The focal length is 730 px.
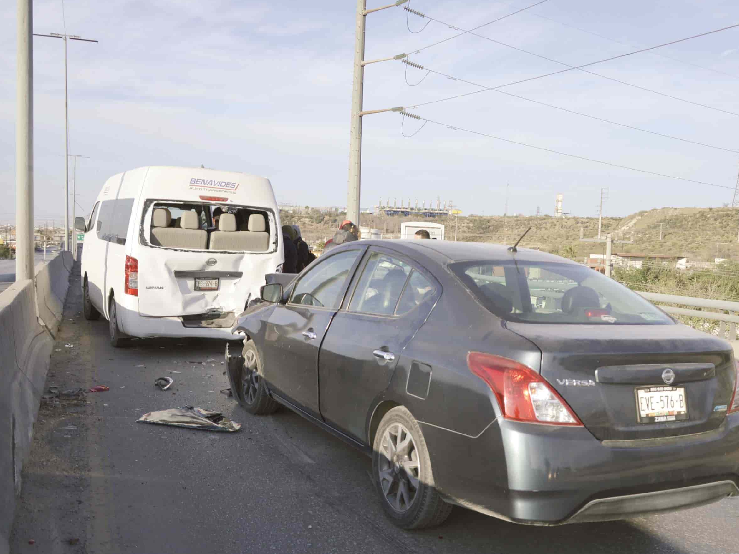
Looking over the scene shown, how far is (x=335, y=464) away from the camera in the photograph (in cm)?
518

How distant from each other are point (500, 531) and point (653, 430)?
45.1 inches

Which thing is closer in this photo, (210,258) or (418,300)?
(418,300)

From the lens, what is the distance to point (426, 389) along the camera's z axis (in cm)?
379

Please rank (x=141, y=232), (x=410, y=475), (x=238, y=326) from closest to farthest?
(x=410, y=475) → (x=238, y=326) → (x=141, y=232)

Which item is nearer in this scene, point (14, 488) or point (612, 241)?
point (14, 488)

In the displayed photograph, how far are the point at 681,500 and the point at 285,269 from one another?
859 cm

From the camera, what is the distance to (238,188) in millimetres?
9914

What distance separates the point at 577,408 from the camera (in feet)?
10.8

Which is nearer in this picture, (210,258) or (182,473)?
(182,473)

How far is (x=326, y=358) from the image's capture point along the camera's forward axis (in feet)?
16.1

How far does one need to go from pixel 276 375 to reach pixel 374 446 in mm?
1702

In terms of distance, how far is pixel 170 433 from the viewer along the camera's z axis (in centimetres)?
595

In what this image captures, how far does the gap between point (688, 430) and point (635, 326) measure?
618 mm

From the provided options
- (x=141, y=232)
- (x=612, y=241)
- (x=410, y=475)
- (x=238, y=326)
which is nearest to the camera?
(x=410, y=475)

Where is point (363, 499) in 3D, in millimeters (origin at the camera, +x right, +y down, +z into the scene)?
(-34, 1382, 4514)

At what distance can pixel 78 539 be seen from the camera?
3887 mm

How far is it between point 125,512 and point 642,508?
2.86 metres

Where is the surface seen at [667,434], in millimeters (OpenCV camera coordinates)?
(1425, 755, 3418)

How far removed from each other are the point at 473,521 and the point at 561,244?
65.1 metres

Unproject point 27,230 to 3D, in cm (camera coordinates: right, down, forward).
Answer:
(-446, -61, 977)

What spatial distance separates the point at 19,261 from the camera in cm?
987

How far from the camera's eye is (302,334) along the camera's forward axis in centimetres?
538
